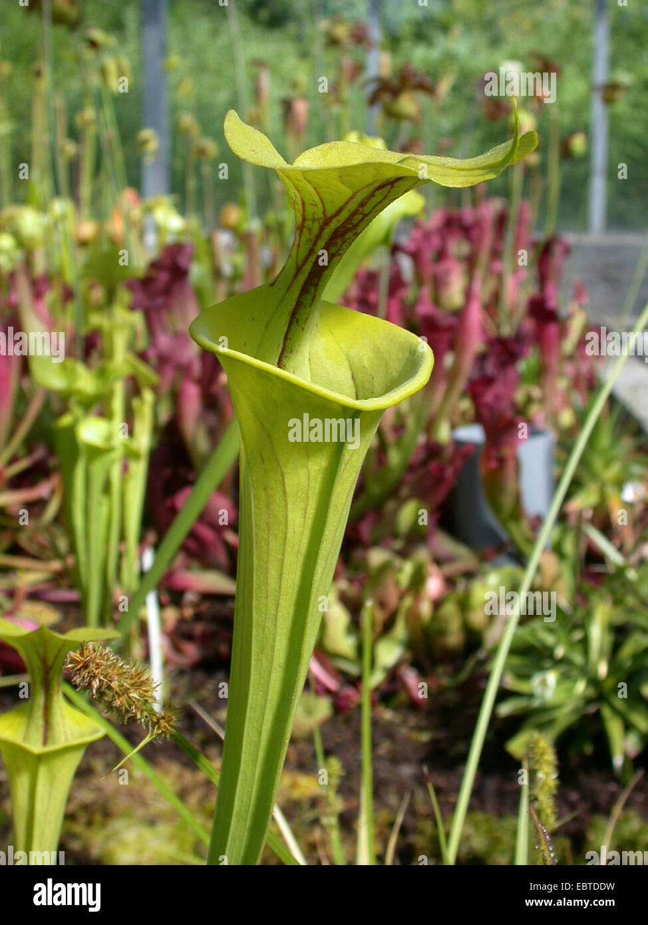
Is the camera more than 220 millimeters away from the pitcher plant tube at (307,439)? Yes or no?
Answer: yes
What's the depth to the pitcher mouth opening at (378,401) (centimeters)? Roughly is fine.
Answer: 36 centimeters
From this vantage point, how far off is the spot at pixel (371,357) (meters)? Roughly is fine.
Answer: 0.39 meters
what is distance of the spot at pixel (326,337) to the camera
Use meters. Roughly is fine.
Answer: 0.39 meters
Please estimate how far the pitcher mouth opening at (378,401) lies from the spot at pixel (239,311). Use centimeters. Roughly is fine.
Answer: 5 centimeters
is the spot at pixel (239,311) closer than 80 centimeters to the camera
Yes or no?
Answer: yes
